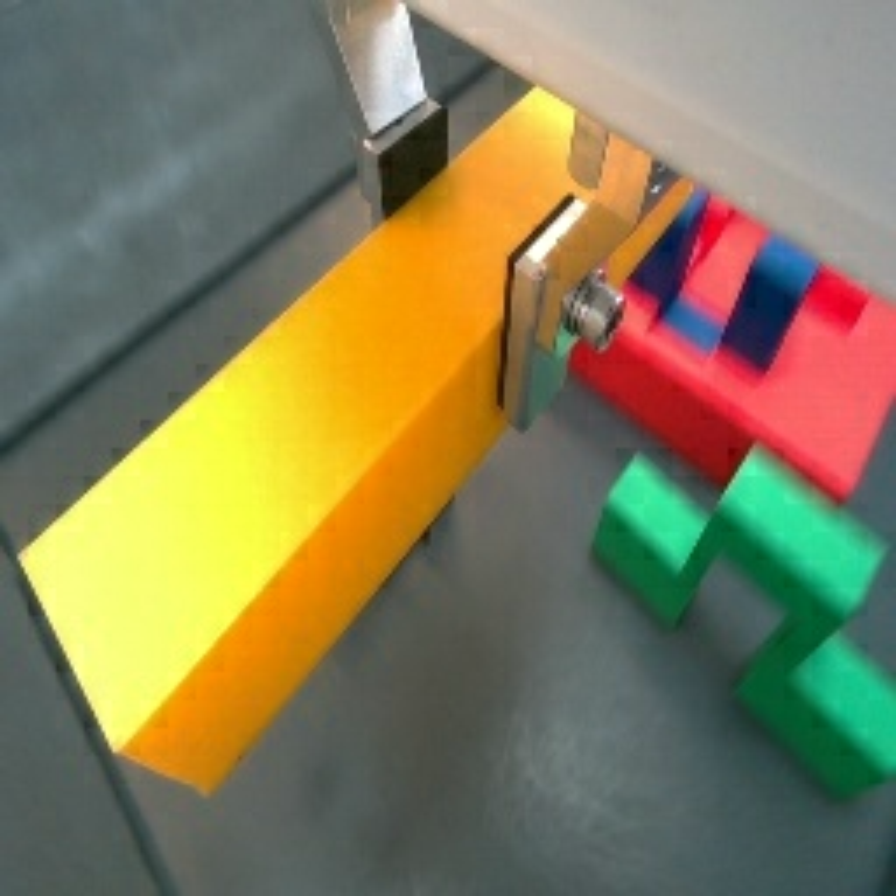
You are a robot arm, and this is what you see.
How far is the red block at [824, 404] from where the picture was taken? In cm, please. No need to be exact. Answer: The red block at [824, 404] sits about 33 cm away.
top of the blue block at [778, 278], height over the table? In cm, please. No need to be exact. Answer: It reaches 11 cm.
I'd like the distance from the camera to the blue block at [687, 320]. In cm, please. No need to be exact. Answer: Roughly 38 cm.
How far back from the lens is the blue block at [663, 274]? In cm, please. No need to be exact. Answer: About 36 cm from the camera.
